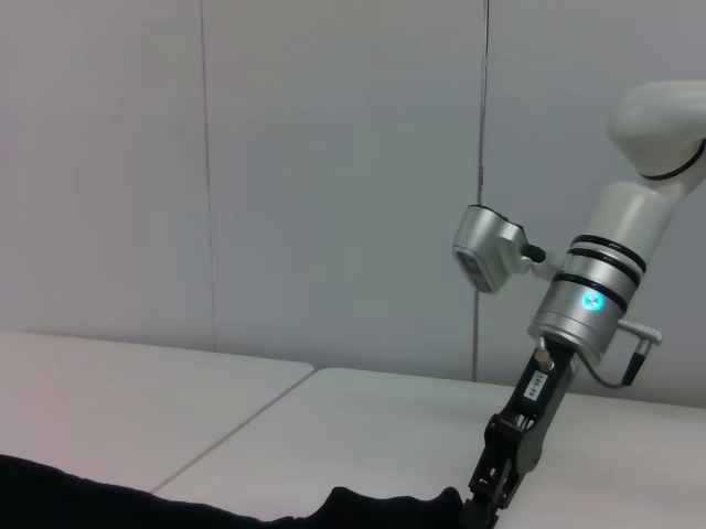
[request] Estimate the camera's range to the cloth at (x=66, y=496). In cm, please. A rough figure will do. Answer in JSON.
[reply] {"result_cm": 53}
[request] Quick check: how far is the plain panelled wall at (x=331, y=166) from the cloth at (x=66, y=496)? In cm, please. A rough figure will do. Answer in JSON.
[reply] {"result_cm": 49}
[request] Looking at this photo, what's the depth of the point at (x=391, y=439)? In cm, please. A rough figure will do. Answer in JSON.
[reply] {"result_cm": 65}
[request] What depth would a depth sensor at the camera report for the point at (x=530, y=194)? In cm, please. A rough figure will do. Answer in JSON.
[reply] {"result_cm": 78}
[request] Which one is deeper in the image, the point at (x=91, y=118) or the point at (x=230, y=401)? Answer in JSON.
[reply] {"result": "point at (x=91, y=118)"}
[request] Could you estimate how much farther the plain panelled wall at (x=331, y=166) is from the camera than the point at (x=461, y=438)? In cm, please. A rough figure will do. Answer in JSON.
[reply] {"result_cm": 20}
[request] How far does the point at (x=461, y=438) sit from the point at (x=230, y=401)? In cm, please. A rough figure will do. Answer in JSON.
[reply] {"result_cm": 26}
